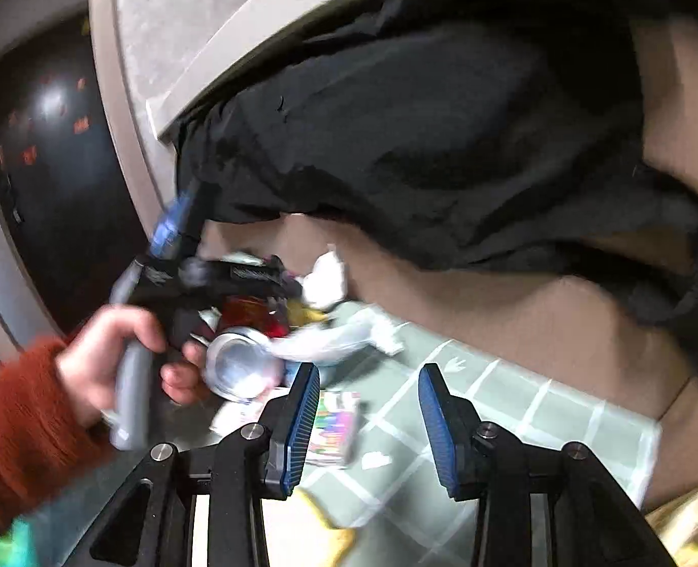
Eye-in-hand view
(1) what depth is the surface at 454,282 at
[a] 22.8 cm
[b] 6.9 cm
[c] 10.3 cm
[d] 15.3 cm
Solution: [a] 22.8 cm
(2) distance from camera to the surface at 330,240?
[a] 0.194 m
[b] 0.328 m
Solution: [b] 0.328 m
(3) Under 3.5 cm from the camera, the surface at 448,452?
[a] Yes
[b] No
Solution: [b] No
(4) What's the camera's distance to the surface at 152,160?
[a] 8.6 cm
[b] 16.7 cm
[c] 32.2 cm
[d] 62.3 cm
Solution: [d] 62.3 cm
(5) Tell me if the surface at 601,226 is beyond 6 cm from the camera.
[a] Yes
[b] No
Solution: [a] Yes
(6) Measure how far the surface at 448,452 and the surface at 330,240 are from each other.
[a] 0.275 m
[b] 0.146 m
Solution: [a] 0.275 m
